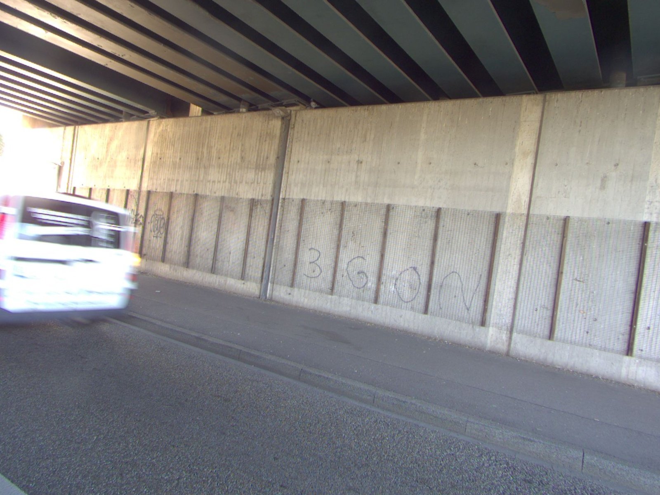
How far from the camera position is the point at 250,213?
1025cm

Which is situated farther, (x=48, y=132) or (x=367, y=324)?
(x=48, y=132)

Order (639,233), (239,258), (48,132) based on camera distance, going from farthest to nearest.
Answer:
1. (48,132)
2. (239,258)
3. (639,233)

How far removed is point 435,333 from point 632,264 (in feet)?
10.8

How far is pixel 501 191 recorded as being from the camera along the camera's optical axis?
294 inches

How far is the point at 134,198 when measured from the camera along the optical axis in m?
12.7

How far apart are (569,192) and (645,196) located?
3.30 feet

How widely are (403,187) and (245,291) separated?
15.2 ft

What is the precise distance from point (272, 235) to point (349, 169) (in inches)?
94.2

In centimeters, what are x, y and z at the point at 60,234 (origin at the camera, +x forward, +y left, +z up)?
(455, 307, 14)

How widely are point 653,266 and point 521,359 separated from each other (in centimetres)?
237

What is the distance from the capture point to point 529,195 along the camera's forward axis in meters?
7.25

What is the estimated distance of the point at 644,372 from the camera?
625cm

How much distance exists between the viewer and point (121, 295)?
208 inches

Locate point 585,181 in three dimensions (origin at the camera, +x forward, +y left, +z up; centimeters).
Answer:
(685, -419, 104)

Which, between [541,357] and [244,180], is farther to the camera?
[244,180]

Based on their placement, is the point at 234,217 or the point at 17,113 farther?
the point at 17,113

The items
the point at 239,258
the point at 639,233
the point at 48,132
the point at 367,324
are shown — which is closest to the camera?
the point at 639,233

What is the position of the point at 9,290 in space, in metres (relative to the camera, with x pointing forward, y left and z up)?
(4.13, 3.34, -0.43)

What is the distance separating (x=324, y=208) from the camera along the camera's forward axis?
30.3 ft

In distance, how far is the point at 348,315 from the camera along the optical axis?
28.7 ft

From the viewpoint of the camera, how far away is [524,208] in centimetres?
729

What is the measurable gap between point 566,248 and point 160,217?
10371mm
